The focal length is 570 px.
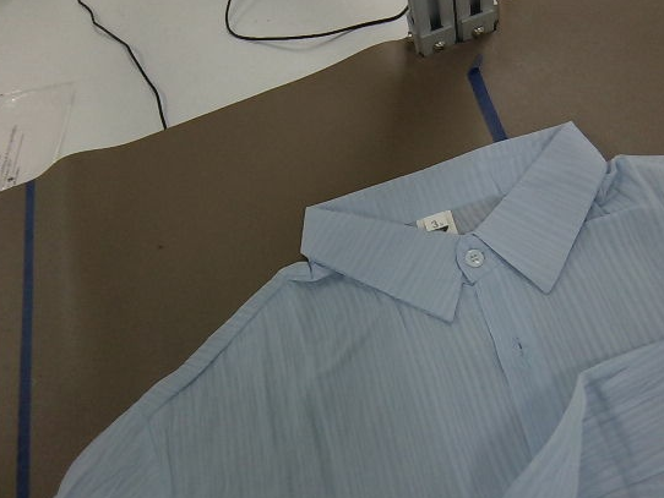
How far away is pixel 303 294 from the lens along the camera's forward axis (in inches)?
16.03

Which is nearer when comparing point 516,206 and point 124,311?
point 516,206

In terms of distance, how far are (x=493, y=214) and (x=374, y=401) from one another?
152 millimetres

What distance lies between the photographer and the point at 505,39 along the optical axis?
449 mm

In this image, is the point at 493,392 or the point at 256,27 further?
the point at 256,27

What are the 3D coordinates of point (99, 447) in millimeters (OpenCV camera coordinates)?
(-161, 138, 400)

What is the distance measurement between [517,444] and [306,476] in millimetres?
131

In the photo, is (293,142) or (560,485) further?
(293,142)

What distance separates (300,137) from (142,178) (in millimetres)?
143

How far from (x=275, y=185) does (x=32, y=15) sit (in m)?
0.595

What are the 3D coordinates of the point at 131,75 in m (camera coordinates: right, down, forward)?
(-0.247, -0.215, 0.709)

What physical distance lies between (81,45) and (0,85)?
0.399ft

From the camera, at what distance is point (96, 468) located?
1.294ft

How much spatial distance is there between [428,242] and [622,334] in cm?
13.7

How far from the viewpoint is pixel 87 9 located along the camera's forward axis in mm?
789

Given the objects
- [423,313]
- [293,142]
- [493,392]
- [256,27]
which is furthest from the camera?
[256,27]

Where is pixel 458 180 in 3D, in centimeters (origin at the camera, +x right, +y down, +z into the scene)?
(9.3, -5.0, 41.0)

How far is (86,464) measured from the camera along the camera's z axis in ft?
1.303

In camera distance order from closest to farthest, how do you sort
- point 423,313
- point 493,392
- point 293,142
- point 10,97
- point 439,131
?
point 493,392
point 423,313
point 439,131
point 293,142
point 10,97

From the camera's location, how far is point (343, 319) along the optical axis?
0.392 metres

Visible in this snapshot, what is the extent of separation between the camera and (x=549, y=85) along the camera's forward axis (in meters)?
0.422

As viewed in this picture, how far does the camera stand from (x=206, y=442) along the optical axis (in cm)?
38.3

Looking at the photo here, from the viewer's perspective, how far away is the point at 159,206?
477 millimetres
